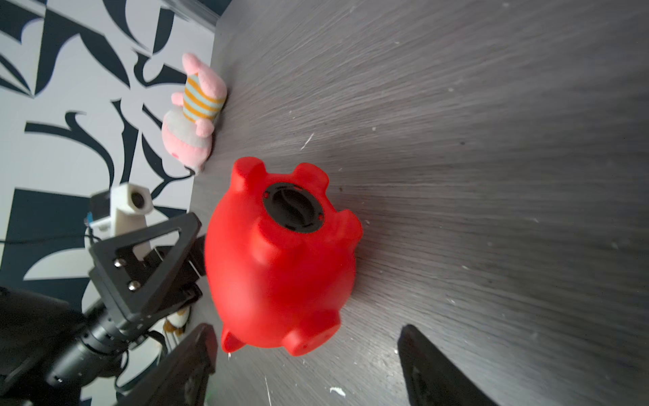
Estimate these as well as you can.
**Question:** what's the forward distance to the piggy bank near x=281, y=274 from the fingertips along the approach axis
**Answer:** About 25 mm.

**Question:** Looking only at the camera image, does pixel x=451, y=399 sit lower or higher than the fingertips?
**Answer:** Lower.

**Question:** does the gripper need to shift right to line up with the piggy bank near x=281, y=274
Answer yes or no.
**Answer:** No.

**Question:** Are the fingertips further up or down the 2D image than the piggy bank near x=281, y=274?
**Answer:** Down.

